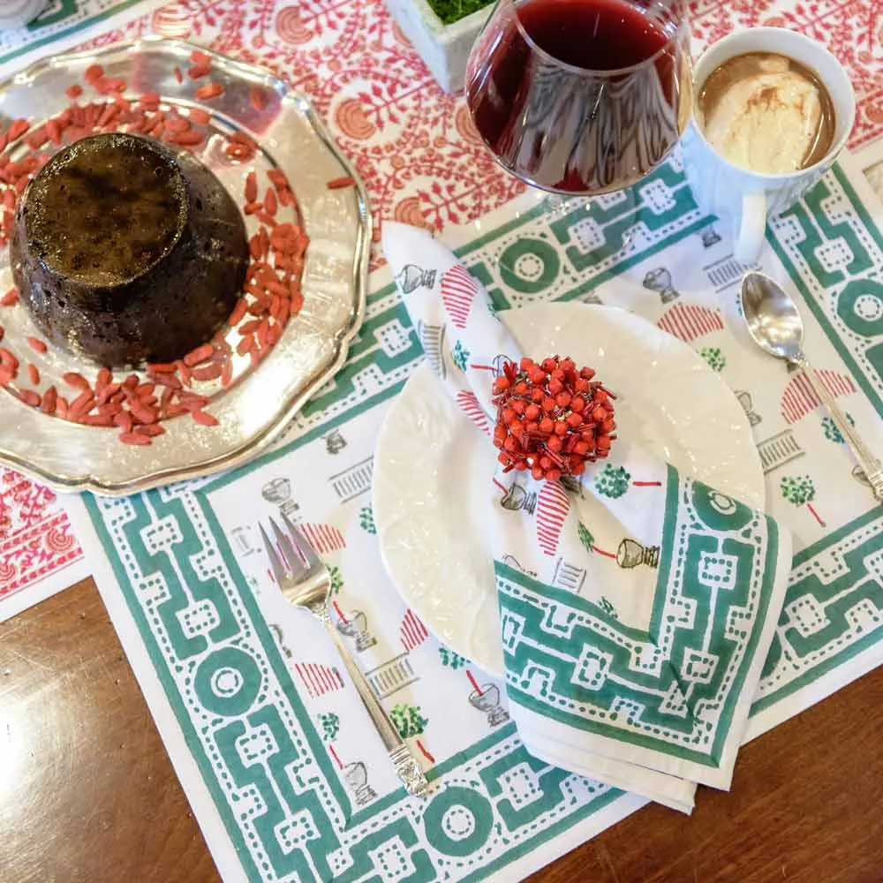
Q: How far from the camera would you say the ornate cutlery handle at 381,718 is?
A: 71 cm
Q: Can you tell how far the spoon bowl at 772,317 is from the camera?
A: 75 cm
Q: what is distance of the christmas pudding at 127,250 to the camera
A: 71 cm
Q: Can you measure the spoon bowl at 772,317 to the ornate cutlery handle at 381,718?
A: 30 cm
